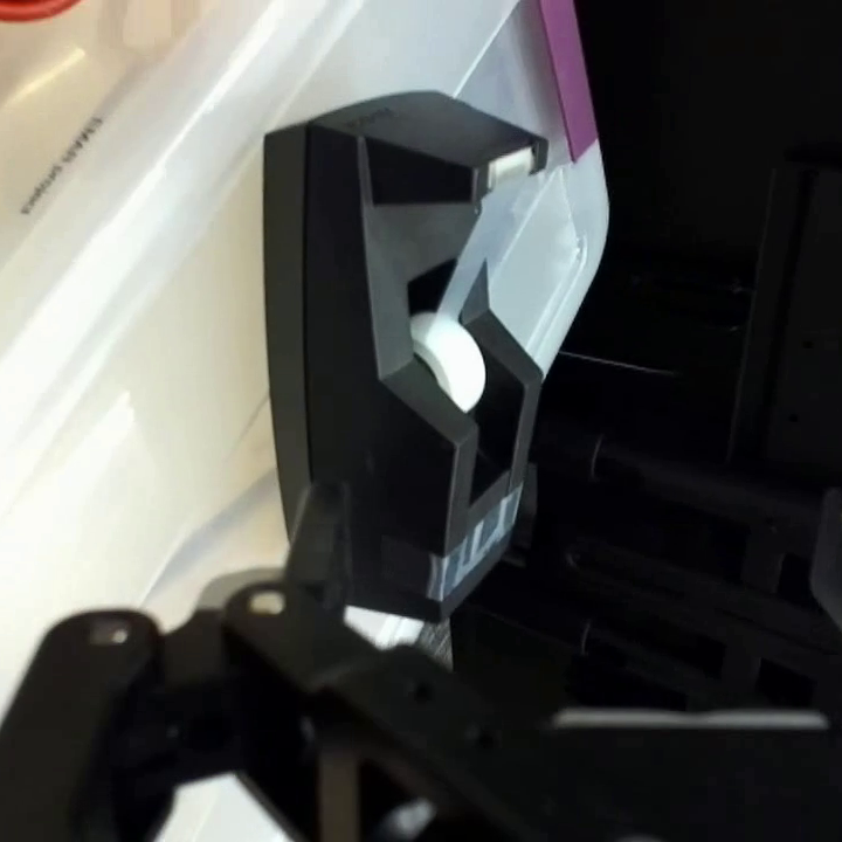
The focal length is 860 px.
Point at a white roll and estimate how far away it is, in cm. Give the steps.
Position in the image: (444, 346)
Edge pixels: (420, 313), (481, 395)
Size in the image = √((481 - 420)² + (395 - 313)²) = 102 px
Physical size ≈ 3.3 cm
Depth = focal length · physical size / size in the image = 860 · 3.3 / 102 = 27.8 cm
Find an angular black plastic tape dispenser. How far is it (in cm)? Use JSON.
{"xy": [382, 173], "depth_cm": 22.0}
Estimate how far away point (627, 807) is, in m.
0.073
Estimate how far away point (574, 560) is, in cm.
95.6
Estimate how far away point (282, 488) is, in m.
0.291
